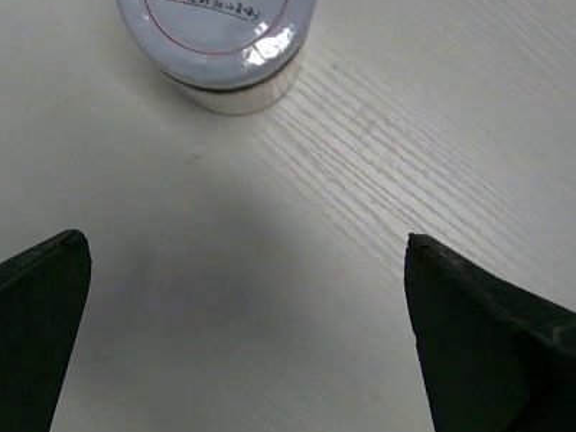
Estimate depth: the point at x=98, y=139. Looks like 26.1 cm.
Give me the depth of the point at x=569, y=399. 7.1 cm or so.
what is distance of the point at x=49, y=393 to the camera The depth is 12.4 cm.
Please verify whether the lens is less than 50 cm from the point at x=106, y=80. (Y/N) Y
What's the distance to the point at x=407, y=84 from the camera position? 26.4 cm or so.
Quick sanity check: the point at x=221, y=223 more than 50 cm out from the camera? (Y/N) N
